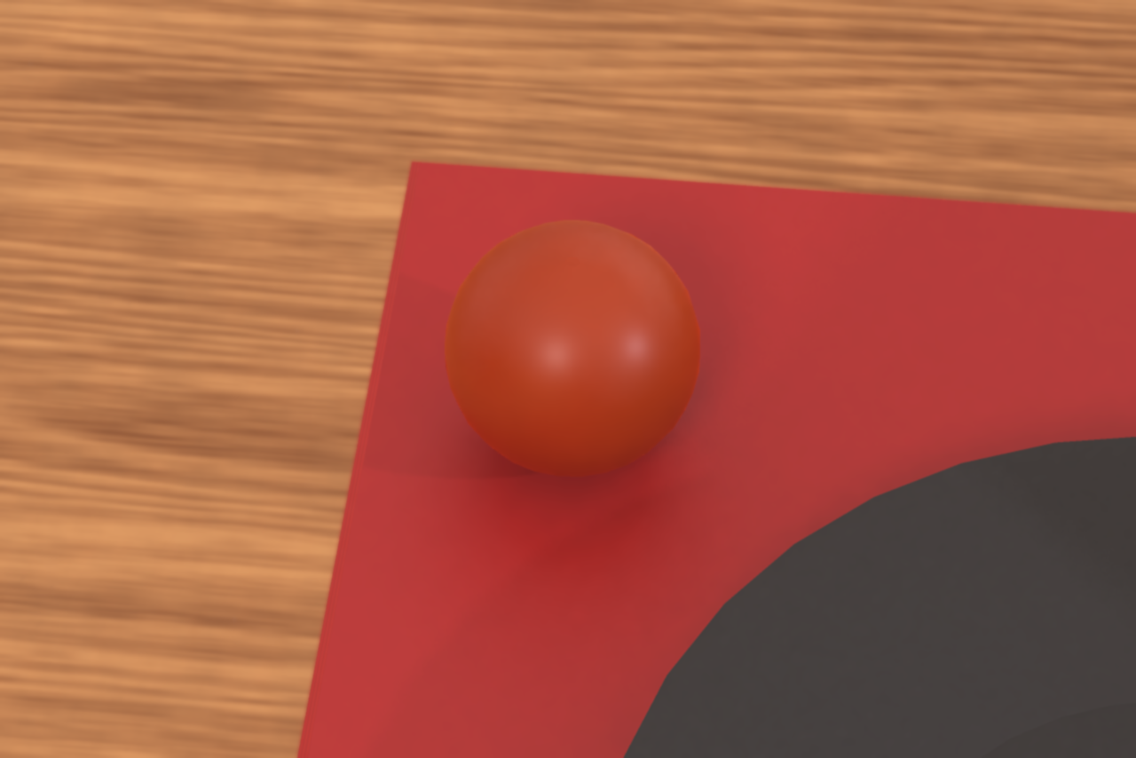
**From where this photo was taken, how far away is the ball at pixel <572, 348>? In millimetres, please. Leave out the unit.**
409

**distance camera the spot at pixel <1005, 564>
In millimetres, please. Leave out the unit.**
410

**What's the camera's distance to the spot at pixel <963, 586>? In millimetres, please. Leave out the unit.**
408

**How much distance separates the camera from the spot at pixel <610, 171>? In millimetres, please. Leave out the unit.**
1514

